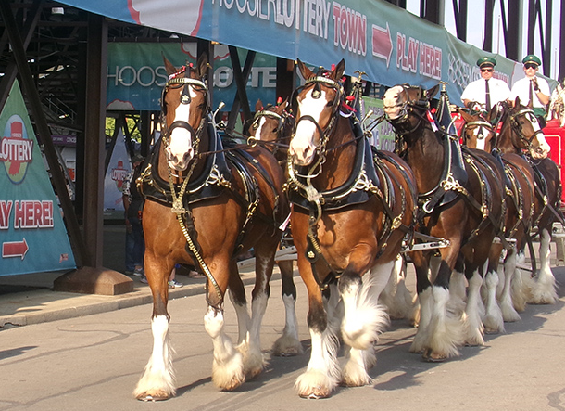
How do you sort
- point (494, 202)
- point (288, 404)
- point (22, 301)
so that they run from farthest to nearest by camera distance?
1. point (22, 301)
2. point (494, 202)
3. point (288, 404)

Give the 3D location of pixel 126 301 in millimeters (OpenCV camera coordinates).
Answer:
(-2141, 1321, 12676)

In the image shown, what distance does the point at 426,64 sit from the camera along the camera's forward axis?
21.7 metres

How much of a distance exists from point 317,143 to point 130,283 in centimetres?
740

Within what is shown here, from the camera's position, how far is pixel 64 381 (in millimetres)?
7665

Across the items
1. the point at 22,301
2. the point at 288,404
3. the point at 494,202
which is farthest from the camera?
the point at 22,301

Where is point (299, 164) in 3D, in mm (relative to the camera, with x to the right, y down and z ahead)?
(123, -292, 6590)

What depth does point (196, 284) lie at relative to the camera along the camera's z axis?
1506 cm

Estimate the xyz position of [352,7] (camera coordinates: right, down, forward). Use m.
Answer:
(1.38, -3.89, 18.10)

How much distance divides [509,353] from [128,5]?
6.58 meters

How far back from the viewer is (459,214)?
8.90 meters

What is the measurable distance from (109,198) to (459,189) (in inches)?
966

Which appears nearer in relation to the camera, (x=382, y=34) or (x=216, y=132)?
(x=216, y=132)

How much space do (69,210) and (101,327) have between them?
2.87m

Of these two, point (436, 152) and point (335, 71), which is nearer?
point (335, 71)

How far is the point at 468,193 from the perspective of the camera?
903cm

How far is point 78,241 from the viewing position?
13387 mm

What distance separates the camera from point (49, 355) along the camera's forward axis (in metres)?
8.99

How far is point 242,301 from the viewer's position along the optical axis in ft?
25.8

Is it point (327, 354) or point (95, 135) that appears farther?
point (95, 135)

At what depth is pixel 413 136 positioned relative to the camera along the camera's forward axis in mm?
8908

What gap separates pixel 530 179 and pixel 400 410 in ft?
20.2

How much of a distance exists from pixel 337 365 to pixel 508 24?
24686mm
